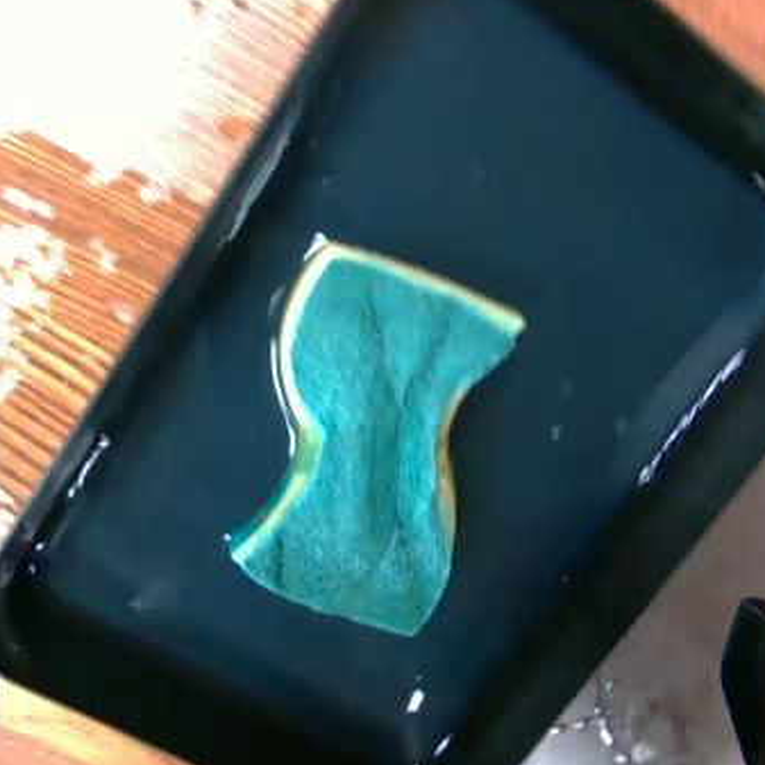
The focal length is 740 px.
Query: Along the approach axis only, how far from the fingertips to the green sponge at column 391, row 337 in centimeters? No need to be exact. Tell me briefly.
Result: About 13 cm.
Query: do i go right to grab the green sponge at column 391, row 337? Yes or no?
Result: yes
